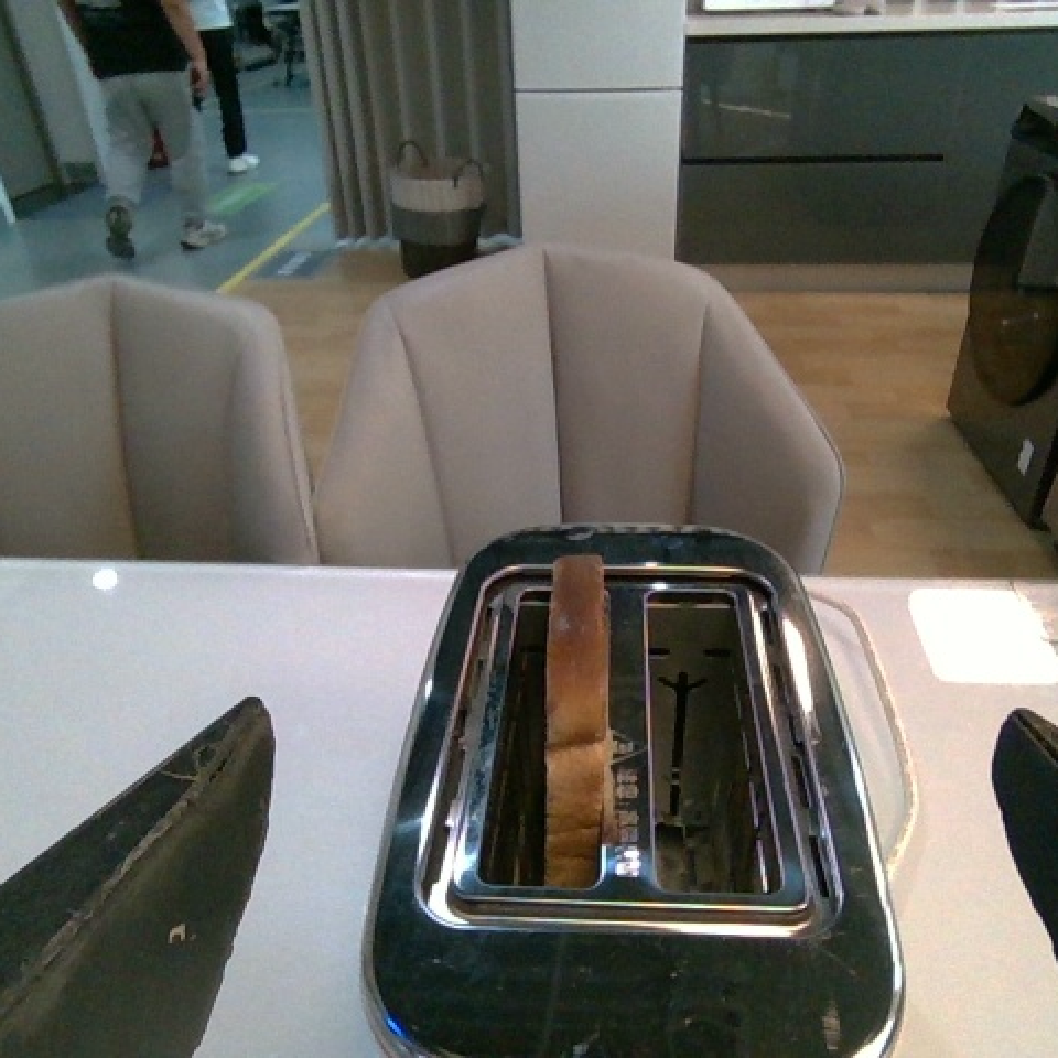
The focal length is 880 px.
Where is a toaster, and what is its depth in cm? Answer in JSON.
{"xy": [627, 772], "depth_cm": 28.7}
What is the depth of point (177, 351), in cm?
82.3
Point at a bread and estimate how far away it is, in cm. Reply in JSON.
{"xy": [578, 717], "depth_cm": 27.2}
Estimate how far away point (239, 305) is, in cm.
82.4
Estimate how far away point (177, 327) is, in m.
0.82
